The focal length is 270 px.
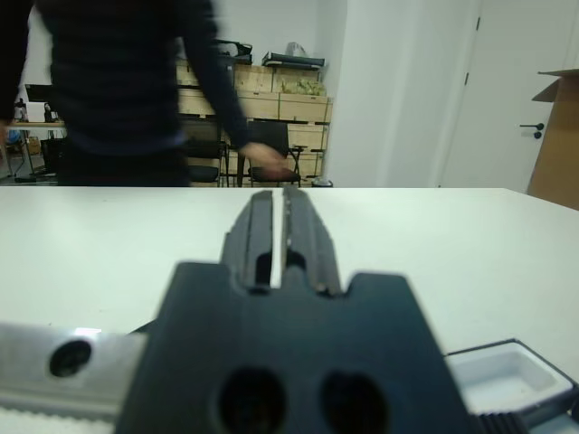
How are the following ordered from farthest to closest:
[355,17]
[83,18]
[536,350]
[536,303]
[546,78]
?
[355,17] → [546,78] → [83,18] → [536,303] → [536,350]

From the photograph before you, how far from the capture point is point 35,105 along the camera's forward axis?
278.6cm

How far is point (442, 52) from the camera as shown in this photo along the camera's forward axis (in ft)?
8.031

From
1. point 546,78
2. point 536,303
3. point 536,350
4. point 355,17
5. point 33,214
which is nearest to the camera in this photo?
point 536,350

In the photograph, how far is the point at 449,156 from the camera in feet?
8.910

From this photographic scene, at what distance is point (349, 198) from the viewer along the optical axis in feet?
2.000

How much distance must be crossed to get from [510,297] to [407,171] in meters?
2.855

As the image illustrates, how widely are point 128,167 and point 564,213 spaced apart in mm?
1050

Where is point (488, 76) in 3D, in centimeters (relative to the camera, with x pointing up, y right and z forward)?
(123.1, 186.6, 227.2)

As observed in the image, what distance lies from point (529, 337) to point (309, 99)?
2815 millimetres

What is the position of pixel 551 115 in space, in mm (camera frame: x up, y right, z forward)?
(694, 1871, 1731)

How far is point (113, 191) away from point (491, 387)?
0.645 metres

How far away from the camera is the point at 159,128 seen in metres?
0.656

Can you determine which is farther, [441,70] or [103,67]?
[441,70]

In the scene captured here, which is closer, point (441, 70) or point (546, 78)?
point (546, 78)

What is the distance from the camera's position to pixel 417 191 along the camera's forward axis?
707 mm

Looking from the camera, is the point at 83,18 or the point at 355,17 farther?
the point at 355,17

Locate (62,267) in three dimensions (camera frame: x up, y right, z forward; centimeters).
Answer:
(-5.4, -23.0, 29.0)

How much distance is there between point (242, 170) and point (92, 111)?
1.954m

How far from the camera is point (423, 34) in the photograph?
2.395 m

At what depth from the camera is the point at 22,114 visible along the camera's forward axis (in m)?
2.900

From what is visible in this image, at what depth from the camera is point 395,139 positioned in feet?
8.881

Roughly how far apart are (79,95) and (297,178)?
201.1cm
